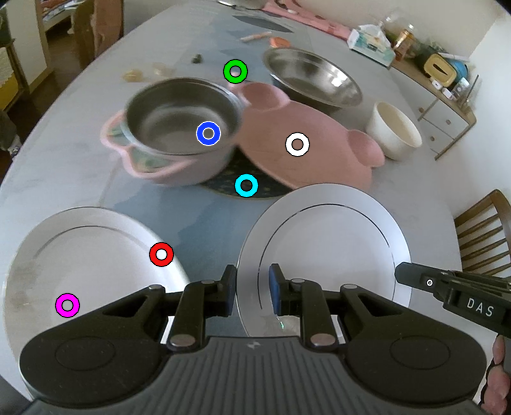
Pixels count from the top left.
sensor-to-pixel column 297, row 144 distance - 33.1cm
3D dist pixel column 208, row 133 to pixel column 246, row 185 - 7.8cm
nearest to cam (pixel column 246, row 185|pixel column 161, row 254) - pixel column 161, row 254
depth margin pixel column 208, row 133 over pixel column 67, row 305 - 9.4cm
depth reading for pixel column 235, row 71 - 39.5cm
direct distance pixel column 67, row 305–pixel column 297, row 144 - 35.4cm
